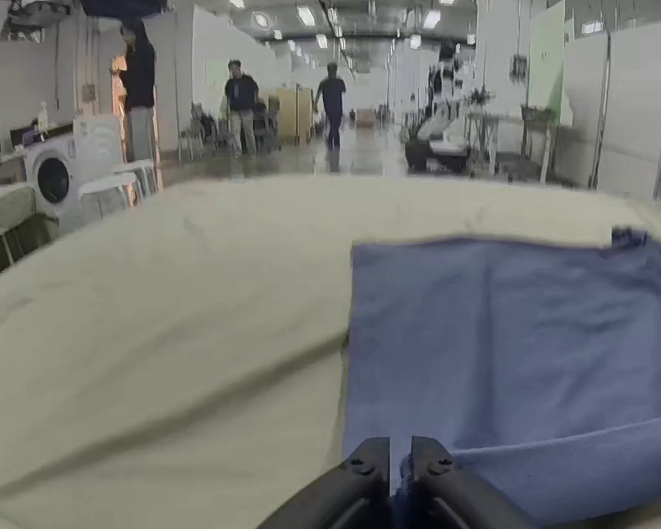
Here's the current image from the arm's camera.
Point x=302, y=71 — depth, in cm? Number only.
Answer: 738.7
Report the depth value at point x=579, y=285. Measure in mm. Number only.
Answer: 356
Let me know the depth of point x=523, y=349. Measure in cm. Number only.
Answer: 26.6
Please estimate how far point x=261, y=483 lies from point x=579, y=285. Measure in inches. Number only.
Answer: 15.3
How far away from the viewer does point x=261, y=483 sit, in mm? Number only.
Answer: 180
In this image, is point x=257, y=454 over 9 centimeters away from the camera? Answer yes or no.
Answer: yes
